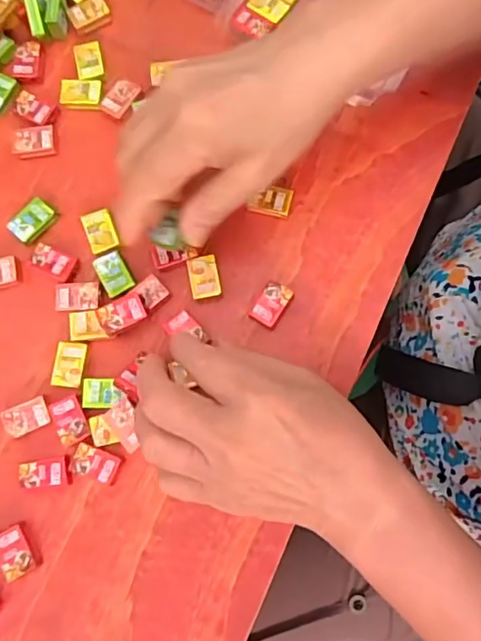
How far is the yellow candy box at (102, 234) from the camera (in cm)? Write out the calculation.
Opposite edges: (93, 211), (107, 251)
Actual size ≈ 2.5 cm
Size in the image = sqrt((107 - 93)^2 + (251 - 211)^2) = 42 px
Focal length ≈ 530 px
Distance = focal length * actual size / size in the image = 530 * 2.5 / 42 = 31.5 cm
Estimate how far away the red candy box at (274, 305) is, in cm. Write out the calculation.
Opposite edges: (283, 285), (259, 323)
Actual size ≈ 2.7 cm
Size in the image = sqrt((283 - 259)^2 + (323 - 285)^2) = 45 px
Distance = focal length * actual size / size in the image = 530 * 2.7 / 45 = 31.8 cm
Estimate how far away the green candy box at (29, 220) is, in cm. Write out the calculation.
Opposite edges: (50, 203), (15, 238)
Actual size ≈ 2.9 cm
Size in the image = sqrt((50 - 15)^2 + (238 - 203)^2) = 49 px
Distance = focal length * actual size / size in the image = 530 * 2.9 / 49 = 31.4 cm
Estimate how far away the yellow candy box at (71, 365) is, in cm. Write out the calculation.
Opposite edges: (73, 342), (64, 388)
Actual size ≈ 2.6 cm
Size in the image = sqrt((73 - 64)^2 + (388 - 342)^2) = 47 px
Distance = focal length * actual size / size in the image = 530 * 2.6 / 47 = 29.3 cm
